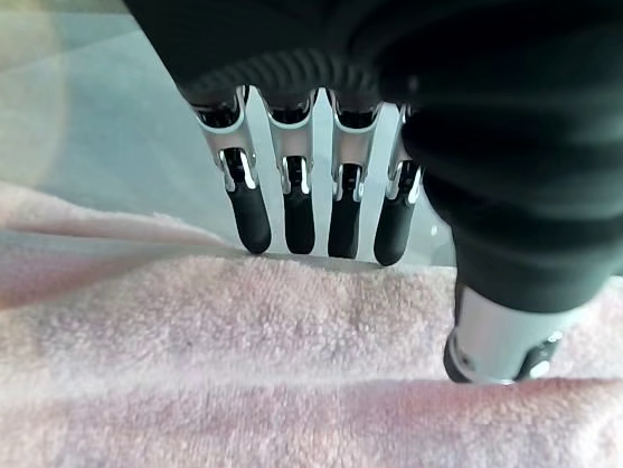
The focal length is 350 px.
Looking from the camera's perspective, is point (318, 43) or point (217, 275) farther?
point (217, 275)

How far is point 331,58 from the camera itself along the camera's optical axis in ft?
0.225

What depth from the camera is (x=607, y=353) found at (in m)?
0.104

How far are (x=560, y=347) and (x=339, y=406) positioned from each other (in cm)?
7.3

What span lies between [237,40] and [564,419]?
0.134 metres

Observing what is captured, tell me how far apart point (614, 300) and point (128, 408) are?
16.3cm

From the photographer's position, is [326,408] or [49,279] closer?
[326,408]

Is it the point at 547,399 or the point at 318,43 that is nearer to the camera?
the point at 318,43

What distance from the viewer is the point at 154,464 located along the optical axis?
108 millimetres

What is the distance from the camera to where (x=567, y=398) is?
0.103 metres

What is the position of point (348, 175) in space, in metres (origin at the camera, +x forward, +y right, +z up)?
(0.148, 0.016, 0.025)

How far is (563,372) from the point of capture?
10.6 cm

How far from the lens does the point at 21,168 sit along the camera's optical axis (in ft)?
0.599

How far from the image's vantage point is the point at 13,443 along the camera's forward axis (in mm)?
115

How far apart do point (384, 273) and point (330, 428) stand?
53 mm

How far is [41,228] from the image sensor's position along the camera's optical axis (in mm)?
149

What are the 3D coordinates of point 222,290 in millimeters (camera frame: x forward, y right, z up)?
(119, -30, -19)
